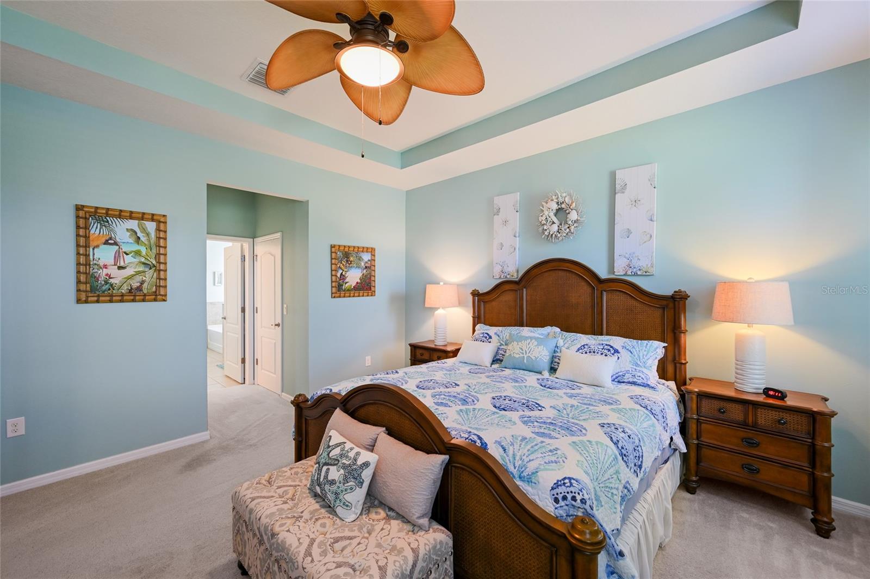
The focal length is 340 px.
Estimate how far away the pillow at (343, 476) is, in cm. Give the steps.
Edges: (360, 448), (338, 517)
Real size ≈ 34.3 cm
Size in pixels = sqrt((360 - 338)^2 + (517 - 448)^2) = 72 px
Distance from the camera = focal length * real size / size in pixels = 340 * 34.3 / 72 = 162.0 cm
